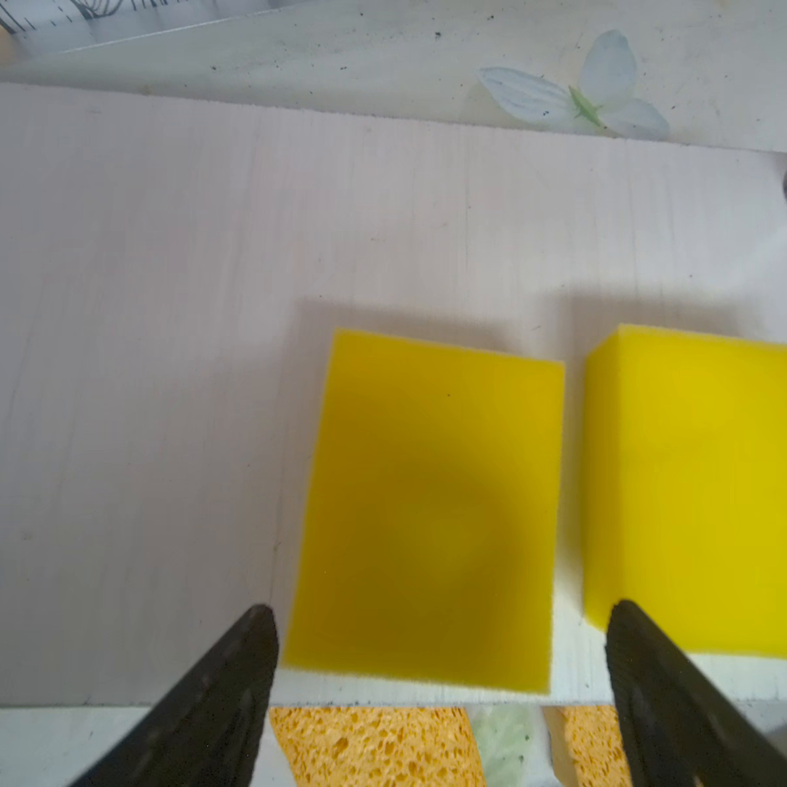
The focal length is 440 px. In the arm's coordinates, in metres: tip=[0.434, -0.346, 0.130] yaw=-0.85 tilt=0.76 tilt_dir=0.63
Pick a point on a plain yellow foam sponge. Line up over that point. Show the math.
Plain yellow foam sponge: pixel (423, 591)
Going straight down, the gripper lands at: (435, 615)
Error right in the picture ≈ -0.003 m
Error up in the picture ≈ 0.005 m
Picture right, in the arm's axes = (cos(yaw), sin(yaw)) = (cos(-0.85), sin(-0.85)) = (0.660, -0.751)
Picture up, in the arm's axes = (-sin(yaw), cos(yaw)) = (0.751, 0.660)
Move = error right × picture right + error up × picture up = -0.003 × (0.660, -0.751) + 0.005 × (0.751, 0.660) = (0.002, 0.006) m
Target = tip + move = (0.434, -0.346) + (0.002, 0.006) = (0.436, -0.340) m
Length of the move = √(0.002² + 0.006²) = 0.006 m
Lined up before moving (within 0.02 m)? 0.006 < 0.02, so yes
